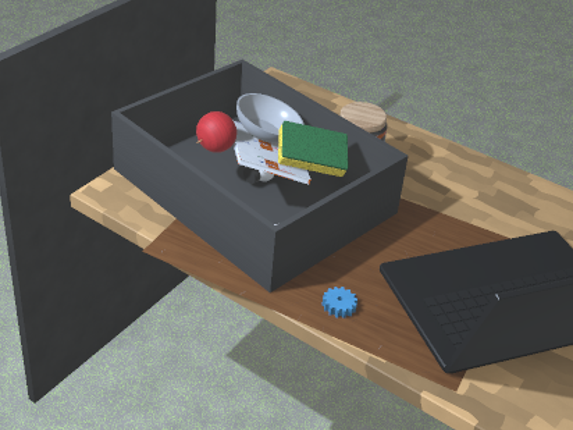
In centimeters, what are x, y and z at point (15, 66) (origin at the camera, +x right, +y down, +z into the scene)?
(-46.1, -25.3, 145.1)

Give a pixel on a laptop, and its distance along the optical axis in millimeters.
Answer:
(533, 313), 1132 millimeters

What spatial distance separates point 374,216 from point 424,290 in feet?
0.54

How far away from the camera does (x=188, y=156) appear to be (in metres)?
1.57

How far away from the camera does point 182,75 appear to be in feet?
6.16

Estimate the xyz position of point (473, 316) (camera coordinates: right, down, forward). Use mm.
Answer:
(272, 147, 1300)

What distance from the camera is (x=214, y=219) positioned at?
134.9cm

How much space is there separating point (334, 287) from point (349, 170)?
27.7 cm

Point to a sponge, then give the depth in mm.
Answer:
(313,149), 1412 mm

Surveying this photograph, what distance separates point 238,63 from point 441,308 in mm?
607

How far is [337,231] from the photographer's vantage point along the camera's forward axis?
1.37 m

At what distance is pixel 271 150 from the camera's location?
1.45 metres

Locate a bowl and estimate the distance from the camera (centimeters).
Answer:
[264, 116], 153.3 centimeters

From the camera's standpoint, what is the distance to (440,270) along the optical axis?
4.498 feet

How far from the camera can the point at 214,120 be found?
4.611 ft

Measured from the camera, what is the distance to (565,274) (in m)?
1.39

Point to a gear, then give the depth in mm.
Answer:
(340, 302), 1295 mm

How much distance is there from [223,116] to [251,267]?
260 millimetres
